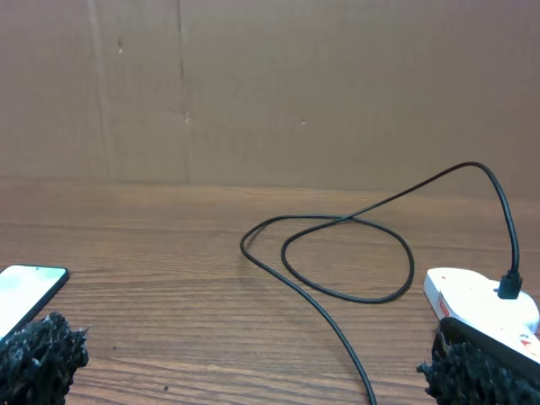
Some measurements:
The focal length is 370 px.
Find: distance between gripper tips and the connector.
It measures 287 mm.
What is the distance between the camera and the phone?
The depth is 364 mm.
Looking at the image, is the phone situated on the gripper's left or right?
Easy: left.
